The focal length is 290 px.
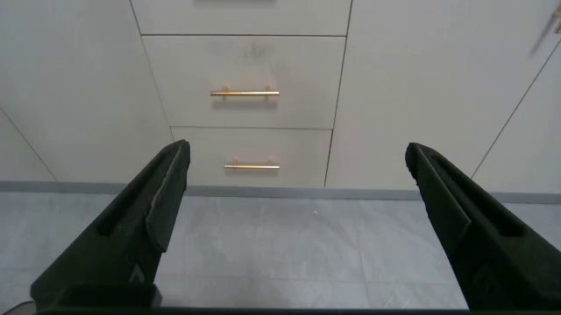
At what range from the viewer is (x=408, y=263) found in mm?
773

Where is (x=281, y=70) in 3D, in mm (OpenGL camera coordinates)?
(8, 184, -609)

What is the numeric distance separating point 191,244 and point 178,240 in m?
0.046

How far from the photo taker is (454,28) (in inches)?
21.44

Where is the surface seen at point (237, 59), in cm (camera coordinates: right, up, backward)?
(-8.3, 20.3, -59.1)

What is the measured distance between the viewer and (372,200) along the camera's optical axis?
91.5cm

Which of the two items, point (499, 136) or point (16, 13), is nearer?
point (16, 13)

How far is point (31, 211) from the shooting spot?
95.5 cm

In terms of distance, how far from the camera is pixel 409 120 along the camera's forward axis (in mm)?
701

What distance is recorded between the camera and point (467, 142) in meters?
0.756

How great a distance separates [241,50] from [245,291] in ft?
1.942

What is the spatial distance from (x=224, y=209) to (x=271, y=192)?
0.157 metres

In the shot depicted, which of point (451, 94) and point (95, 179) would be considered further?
point (95, 179)

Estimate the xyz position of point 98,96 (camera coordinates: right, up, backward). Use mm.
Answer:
(-415, 140, -660)

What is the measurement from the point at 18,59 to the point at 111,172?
0.362m

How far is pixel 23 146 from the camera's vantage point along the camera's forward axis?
2.591 feet

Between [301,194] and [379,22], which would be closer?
[379,22]

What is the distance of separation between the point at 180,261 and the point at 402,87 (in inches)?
28.83

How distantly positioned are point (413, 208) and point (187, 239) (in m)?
0.697

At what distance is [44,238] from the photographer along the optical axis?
2.876 feet

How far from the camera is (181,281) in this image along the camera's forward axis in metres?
0.766
